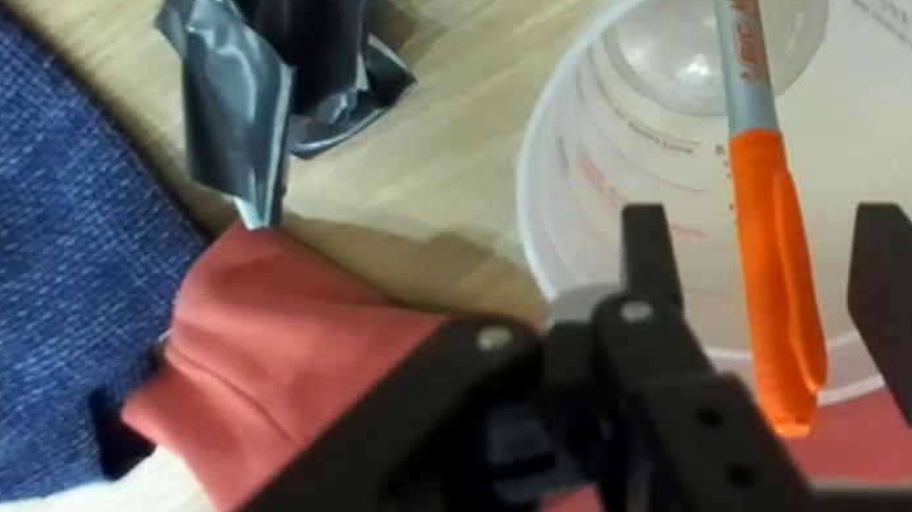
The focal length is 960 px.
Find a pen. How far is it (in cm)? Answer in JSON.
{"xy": [762, 199], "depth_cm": 20.0}
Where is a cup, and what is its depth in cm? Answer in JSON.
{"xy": [903, 120], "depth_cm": 21.7}
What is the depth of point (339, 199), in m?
0.29
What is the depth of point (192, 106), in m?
0.24
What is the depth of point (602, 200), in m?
0.21
